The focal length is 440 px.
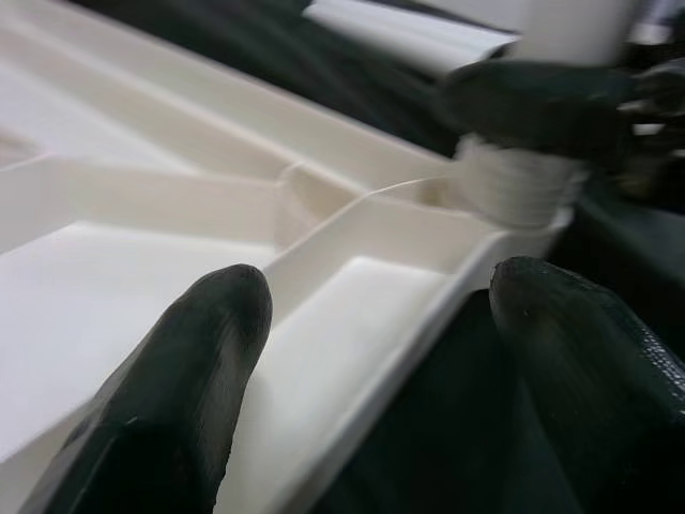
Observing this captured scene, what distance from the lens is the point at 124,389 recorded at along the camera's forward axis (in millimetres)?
58

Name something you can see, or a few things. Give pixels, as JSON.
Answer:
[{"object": "leg", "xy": [515, 184]}]

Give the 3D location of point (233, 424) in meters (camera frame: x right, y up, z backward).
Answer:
(-0.021, -0.032, -0.082)

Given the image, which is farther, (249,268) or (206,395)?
(249,268)

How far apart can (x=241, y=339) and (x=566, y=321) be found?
0.057 meters

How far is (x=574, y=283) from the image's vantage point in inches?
3.11

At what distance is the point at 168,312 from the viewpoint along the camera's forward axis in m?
0.073

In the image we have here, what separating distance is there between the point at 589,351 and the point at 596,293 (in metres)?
0.012

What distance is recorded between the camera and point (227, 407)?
7.2 cm

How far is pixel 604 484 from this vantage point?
0.212 ft

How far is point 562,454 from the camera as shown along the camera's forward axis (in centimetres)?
7.6

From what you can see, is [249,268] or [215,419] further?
[249,268]

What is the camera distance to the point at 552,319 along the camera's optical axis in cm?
7.6

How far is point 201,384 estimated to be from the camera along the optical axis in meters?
0.061

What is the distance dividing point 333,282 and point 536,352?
90 mm

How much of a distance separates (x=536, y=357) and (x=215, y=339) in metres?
0.058

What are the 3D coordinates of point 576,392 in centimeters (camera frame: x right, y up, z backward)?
(3.6, -2.1, -6.8)
